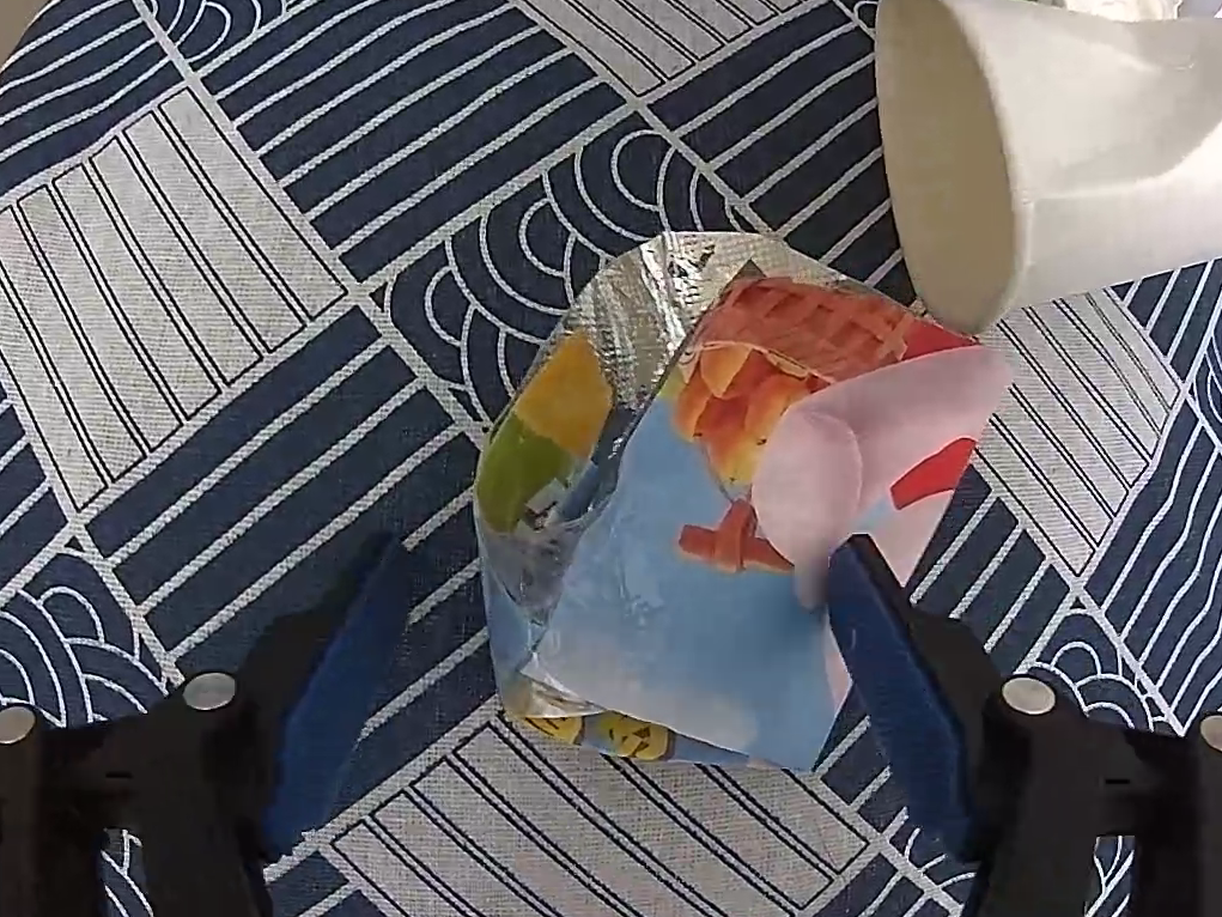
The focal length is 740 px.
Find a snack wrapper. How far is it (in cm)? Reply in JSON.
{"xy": [727, 408], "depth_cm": 10.6}
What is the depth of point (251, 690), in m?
0.073
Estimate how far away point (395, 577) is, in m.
0.108
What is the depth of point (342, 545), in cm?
12.1
